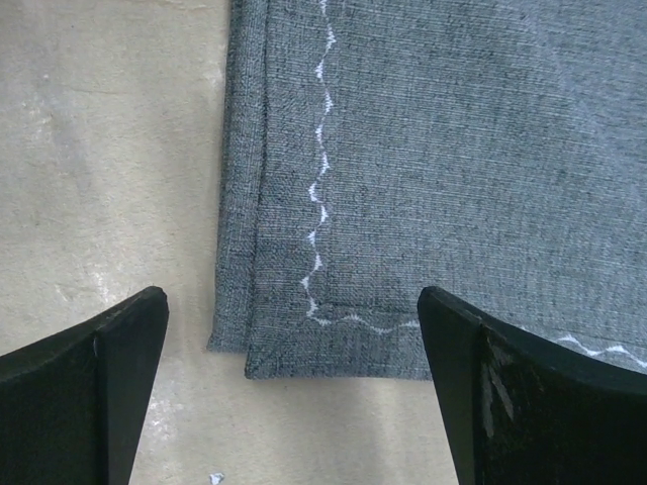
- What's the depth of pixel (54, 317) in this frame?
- Approximately 158 millimetres.
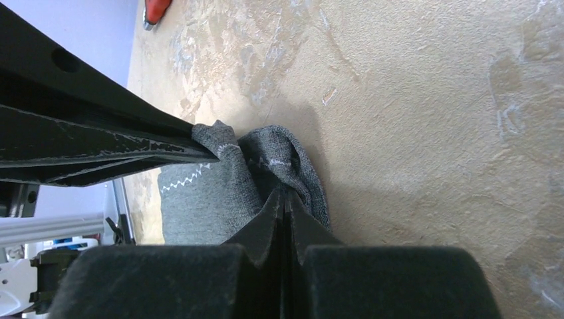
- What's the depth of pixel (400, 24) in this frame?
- Approximately 105 millimetres.
